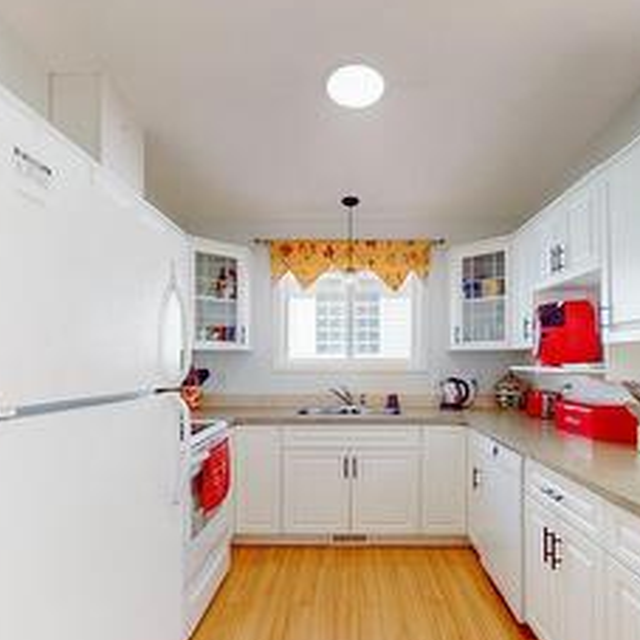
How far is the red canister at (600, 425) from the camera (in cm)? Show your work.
Endpoints: (553, 418), (637, 426)
Actual size ≈ 39.0 cm
Size in the image = √((637 − 553)² + (426 − 418)²) = 84 px
Focal length ≈ 520 px
Distance from the camera = focal length × actual size / size in the image = 520 × 39.0 / 84 = 241.4 cm
